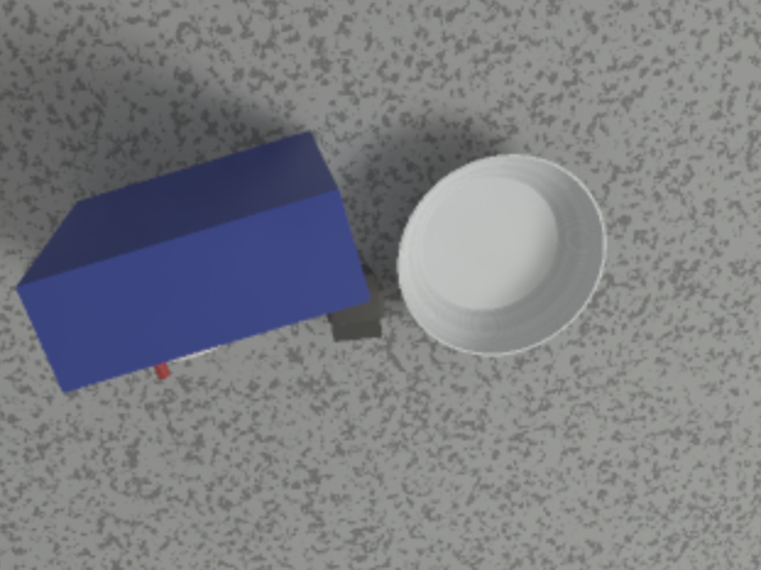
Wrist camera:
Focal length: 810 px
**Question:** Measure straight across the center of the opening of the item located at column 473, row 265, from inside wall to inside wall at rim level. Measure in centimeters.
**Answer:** 7.8 cm

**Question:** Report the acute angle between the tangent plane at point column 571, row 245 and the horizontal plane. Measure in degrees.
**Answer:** 48°

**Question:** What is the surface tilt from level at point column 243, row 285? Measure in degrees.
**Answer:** 0°

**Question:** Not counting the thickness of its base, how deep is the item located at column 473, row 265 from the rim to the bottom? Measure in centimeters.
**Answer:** 1.7 cm

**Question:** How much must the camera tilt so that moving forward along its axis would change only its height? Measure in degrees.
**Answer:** 23°

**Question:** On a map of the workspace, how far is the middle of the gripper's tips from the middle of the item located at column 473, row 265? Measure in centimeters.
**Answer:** 9.0 cm

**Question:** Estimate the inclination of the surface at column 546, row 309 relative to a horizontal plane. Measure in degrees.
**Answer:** 53°

